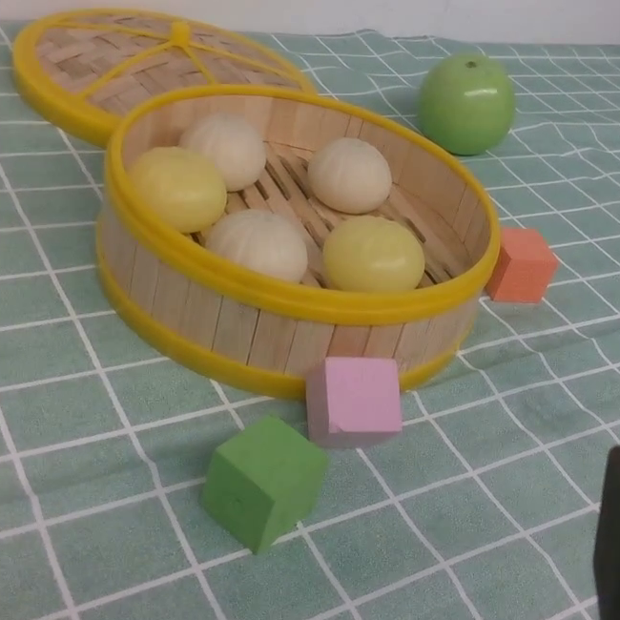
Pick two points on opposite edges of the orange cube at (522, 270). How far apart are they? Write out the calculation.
Actual size: about 4.9 cm
Opposite edges: (514, 303), (534, 230)
Apparent size = sqrt((534 - 514)^2 + (303 - 230)^2) = 76 px
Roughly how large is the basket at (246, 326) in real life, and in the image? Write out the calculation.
Actual size: about 18.8 cm
Opposite edges: (105, 201), (481, 290)
Apparent size = sqrt((481 - 105)^2 + (290 - 201)^2) = 386 px
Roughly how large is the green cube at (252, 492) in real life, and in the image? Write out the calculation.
Actual size: about 4.6 cm
Opposite edges: (223, 526), (302, 436)
Apparent size = sqrt((302 - 223)^2 + (526 - 436)^2) = 120 px
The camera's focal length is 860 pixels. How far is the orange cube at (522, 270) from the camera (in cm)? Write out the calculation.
Depth = focal length * actual size / apparent size = 860 * 4.9 / 76 = 55.4 cm
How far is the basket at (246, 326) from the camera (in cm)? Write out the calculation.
Depth = focal length * actual size / apparent size = 860 * 18.8 / 386 = 41.9 cm
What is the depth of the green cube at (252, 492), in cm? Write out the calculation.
Depth = focal length * actual size / apparent size = 860 * 4.6 / 120 = 33.0 cm
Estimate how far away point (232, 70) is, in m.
0.639
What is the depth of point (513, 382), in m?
0.470
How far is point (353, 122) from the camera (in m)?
0.549
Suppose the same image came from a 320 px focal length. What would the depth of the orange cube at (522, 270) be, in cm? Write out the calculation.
Depth = focal length * actual size / apparent size = 320 * 4.9 / 76 = 20.6 cm
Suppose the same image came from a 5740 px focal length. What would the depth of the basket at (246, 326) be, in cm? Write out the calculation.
Depth = focal length * actual size / apparent size = 5740 * 18.8 / 386 = 279.6 cm
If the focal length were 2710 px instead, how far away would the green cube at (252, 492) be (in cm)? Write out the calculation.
Depth = focal length * actual size / apparent size = 2710 * 4.6 / 120 = 103.9 cm
